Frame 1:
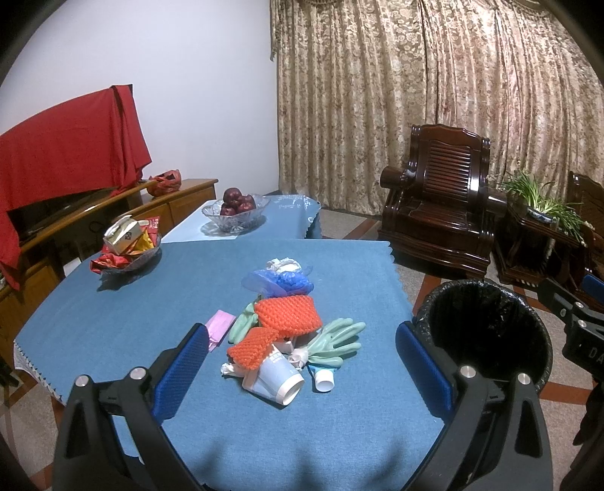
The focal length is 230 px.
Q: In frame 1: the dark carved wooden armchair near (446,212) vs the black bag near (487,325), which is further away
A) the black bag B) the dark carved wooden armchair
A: B
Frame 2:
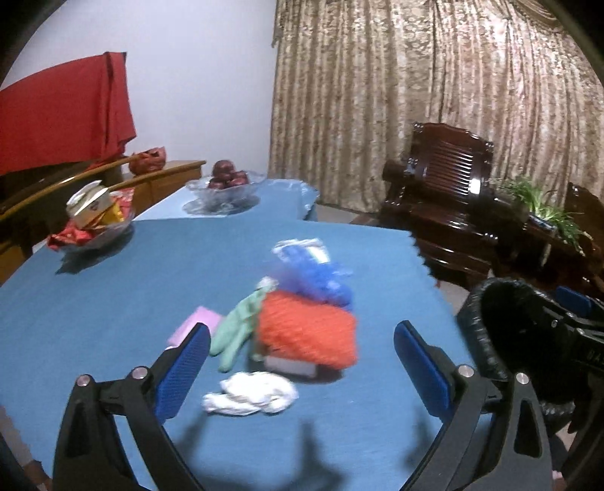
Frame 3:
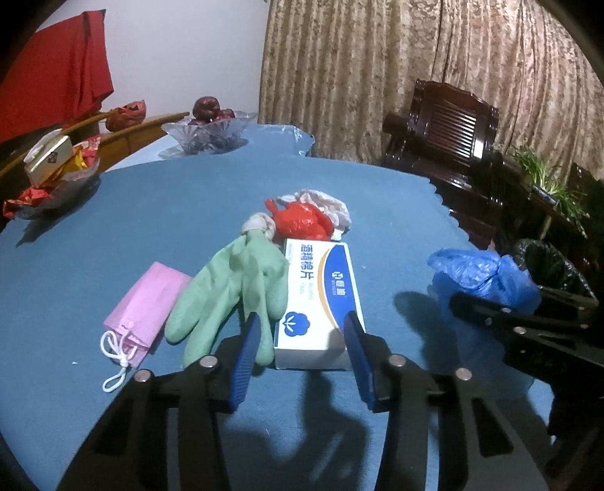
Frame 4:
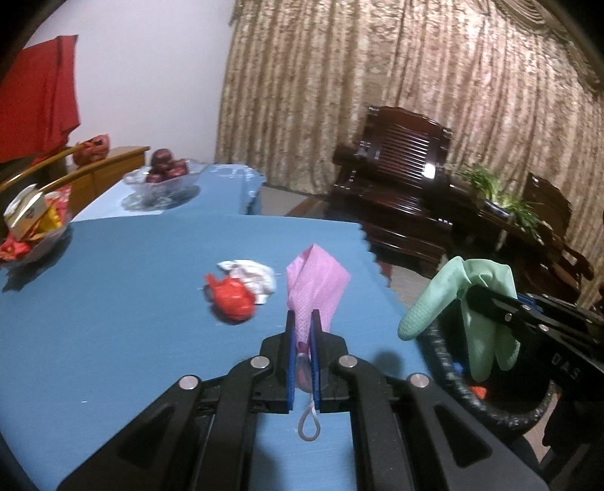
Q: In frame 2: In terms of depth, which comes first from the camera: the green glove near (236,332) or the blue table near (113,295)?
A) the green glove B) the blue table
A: A
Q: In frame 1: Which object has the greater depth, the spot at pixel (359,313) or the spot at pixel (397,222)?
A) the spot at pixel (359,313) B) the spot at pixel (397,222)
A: B
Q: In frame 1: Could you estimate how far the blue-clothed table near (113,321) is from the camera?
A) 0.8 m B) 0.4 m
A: B
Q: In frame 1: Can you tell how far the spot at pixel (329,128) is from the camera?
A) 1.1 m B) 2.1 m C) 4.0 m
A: B
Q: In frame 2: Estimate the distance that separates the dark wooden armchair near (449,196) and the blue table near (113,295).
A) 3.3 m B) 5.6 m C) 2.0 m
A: C
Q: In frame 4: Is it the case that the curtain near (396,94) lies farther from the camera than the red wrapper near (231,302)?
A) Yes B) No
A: A
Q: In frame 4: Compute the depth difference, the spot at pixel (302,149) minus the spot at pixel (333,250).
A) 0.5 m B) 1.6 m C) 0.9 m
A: B
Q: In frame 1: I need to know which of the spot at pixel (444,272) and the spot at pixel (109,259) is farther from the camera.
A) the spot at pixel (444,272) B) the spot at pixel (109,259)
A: A
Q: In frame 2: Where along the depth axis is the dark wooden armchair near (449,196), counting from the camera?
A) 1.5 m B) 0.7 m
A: A
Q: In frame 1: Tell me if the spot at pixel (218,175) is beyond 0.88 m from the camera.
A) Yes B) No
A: A
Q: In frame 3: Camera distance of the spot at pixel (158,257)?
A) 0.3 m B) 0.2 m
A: B
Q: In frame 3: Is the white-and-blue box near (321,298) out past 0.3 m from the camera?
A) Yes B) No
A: B
